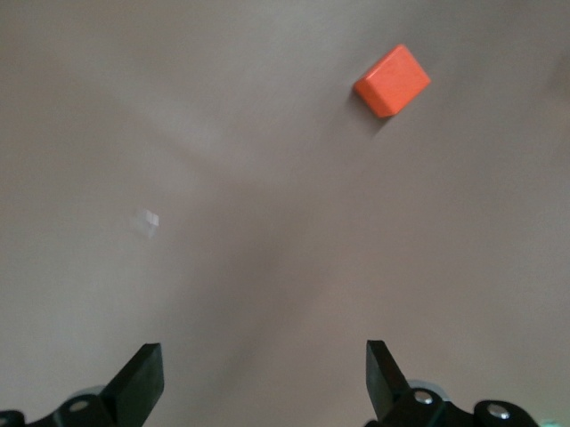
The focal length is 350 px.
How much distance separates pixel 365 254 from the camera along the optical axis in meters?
0.431

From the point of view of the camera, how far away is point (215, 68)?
36.8cm

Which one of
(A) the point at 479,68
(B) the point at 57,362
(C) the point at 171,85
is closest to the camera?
(C) the point at 171,85

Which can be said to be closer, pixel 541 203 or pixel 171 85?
pixel 171 85

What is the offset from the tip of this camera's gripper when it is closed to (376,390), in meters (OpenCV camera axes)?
(0.044, 0.005, -0.032)

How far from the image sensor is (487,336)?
18.67 inches

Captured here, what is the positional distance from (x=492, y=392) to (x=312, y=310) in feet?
0.998

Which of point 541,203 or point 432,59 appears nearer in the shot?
point 432,59

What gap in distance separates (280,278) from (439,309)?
0.219 meters

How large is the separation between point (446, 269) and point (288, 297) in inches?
8.21

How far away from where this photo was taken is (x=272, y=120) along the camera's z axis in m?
0.385

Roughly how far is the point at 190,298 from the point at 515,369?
46.7cm

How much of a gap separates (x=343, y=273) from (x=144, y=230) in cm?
24.5

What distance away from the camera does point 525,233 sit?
1.459 feet

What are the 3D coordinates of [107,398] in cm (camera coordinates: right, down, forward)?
(-5.9, 6.0, 11.3)

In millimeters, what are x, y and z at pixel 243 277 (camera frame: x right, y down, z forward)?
(-54, 74, 423)

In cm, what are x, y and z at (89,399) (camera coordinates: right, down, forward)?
(-6.2, 5.7, 10.6)

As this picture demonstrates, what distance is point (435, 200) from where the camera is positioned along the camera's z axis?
1.389 ft

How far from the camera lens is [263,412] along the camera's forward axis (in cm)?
46.8

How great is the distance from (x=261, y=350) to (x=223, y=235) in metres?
0.163

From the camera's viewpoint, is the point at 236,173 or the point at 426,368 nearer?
the point at 236,173

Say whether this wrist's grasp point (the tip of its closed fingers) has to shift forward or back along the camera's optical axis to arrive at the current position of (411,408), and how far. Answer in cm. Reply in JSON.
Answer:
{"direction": "back", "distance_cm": 6.6}

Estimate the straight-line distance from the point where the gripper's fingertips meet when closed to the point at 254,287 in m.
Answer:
0.266

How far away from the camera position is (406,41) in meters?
0.380

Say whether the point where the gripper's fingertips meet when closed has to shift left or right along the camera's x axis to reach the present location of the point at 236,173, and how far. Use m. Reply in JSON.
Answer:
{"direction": "left", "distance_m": 0.048}

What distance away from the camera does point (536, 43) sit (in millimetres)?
393

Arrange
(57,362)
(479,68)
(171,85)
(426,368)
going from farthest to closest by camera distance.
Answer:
1. (426,368)
2. (57,362)
3. (479,68)
4. (171,85)
